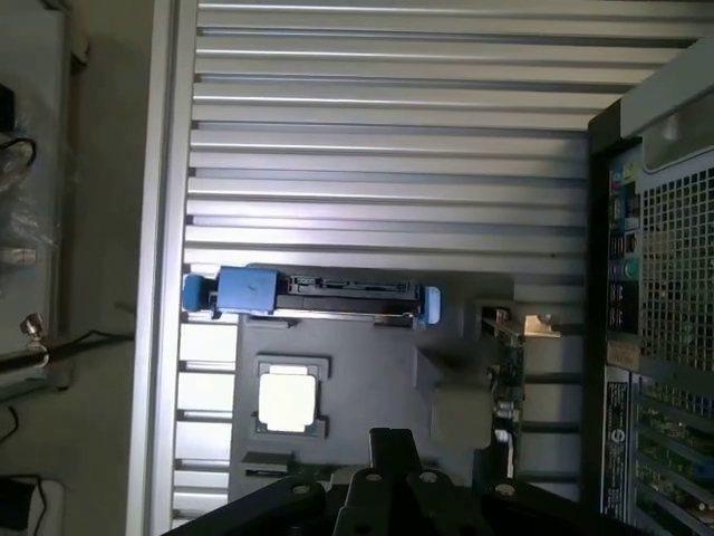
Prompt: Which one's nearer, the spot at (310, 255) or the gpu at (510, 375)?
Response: gpu at (510, 375)

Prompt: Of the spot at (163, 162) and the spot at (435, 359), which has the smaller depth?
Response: spot at (435, 359)

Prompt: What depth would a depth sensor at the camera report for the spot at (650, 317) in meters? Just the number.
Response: 0.280

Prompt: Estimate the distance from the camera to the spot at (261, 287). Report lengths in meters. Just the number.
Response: 0.192

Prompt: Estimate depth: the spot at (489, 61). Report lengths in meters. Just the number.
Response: 0.355

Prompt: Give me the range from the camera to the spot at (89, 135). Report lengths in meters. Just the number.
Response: 1.226

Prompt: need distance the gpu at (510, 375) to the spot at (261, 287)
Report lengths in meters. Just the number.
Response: 0.176

